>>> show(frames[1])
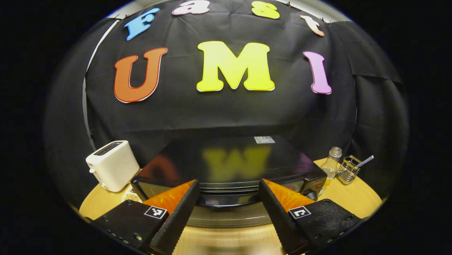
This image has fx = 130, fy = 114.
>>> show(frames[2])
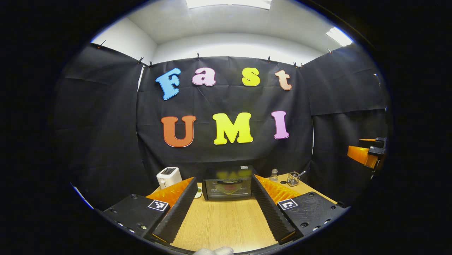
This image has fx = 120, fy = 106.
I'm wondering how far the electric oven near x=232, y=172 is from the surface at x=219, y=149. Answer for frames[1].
About 85 millimeters
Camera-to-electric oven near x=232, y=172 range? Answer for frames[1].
About 169 millimeters
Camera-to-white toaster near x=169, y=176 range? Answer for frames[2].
About 592 millimeters
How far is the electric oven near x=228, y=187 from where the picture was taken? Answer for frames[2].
About 541 millimeters
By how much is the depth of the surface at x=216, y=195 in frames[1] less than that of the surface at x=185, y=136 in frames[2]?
742 millimeters
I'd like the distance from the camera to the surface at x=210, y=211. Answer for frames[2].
About 441 millimeters
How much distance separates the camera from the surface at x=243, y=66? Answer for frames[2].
About 953 millimeters
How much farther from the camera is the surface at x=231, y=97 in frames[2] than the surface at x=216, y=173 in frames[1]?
770 millimeters
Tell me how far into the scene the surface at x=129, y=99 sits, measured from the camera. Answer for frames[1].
About 416 millimeters
